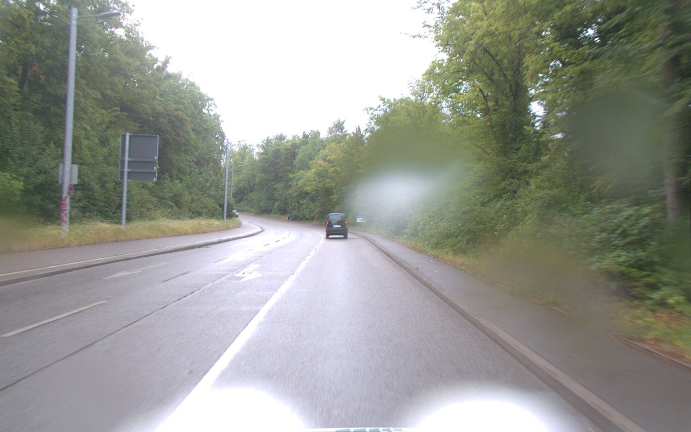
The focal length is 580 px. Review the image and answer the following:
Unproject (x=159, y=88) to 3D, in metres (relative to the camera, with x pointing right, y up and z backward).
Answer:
(-17.81, 11.01, -53.88)

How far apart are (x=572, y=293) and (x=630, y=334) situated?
10.8 ft

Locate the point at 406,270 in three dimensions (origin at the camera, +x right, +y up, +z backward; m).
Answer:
(1.63, -1.62, -16.99)

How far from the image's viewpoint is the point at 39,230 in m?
22.0

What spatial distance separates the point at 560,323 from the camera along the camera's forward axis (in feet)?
25.0

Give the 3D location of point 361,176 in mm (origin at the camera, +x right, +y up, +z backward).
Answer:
(1405, 4520, -77572)

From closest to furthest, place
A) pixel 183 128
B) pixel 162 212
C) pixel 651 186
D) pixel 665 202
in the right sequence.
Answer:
pixel 665 202 → pixel 651 186 → pixel 162 212 → pixel 183 128

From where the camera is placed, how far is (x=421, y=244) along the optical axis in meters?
24.8

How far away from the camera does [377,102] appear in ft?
218

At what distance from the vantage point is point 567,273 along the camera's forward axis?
1027 centimetres

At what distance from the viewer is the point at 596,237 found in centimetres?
1063

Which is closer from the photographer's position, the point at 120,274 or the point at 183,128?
the point at 120,274

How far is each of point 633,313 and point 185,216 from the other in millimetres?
41099

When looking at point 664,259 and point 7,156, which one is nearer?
point 664,259

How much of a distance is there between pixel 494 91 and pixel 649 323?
48.9 feet

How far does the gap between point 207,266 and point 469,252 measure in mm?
8811

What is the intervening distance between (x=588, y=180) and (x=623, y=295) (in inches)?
287

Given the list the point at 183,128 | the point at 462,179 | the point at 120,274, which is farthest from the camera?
the point at 183,128

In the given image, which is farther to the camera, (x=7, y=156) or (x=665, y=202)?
(x=7, y=156)

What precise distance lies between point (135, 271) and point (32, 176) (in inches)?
414

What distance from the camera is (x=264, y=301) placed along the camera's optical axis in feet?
34.5

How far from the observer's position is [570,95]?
13477 mm

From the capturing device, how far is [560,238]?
1256 cm
